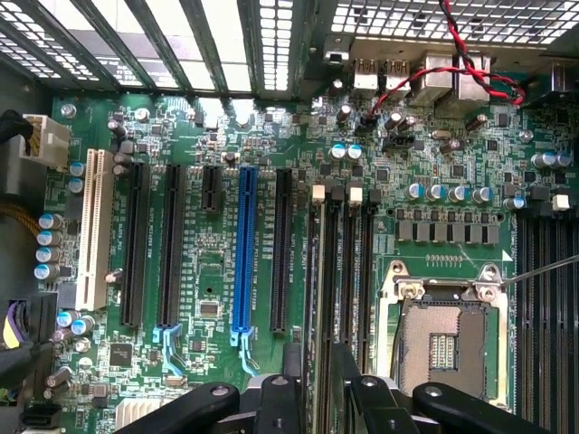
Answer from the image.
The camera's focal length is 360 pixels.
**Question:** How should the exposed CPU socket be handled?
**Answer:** Avoid touching its delicate contacts

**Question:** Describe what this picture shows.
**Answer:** A black gripper reaches over a green computer motherboard inside a metal case, with expansion slots on the left and an open CPU socket on the right.

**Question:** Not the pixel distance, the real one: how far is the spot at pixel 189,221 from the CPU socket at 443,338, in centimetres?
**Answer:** ~16.1 cm

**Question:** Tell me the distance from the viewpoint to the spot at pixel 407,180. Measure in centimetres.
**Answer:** I'd say 21.0 cm.

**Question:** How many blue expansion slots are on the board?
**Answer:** Just one

